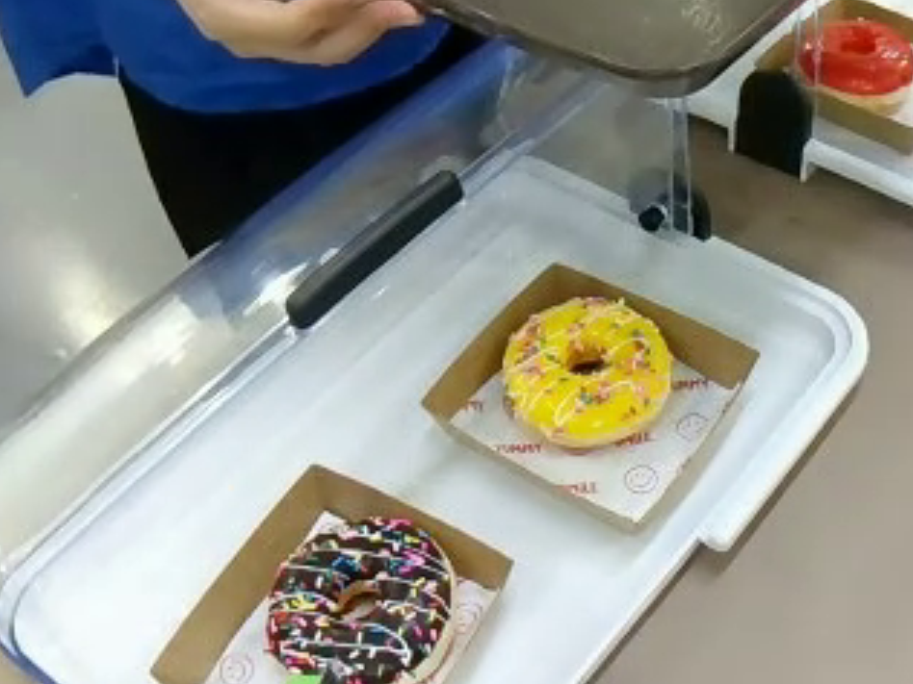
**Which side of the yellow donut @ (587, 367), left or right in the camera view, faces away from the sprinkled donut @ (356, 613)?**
right

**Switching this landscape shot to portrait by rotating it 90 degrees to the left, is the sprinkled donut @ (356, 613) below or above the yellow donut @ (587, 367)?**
below

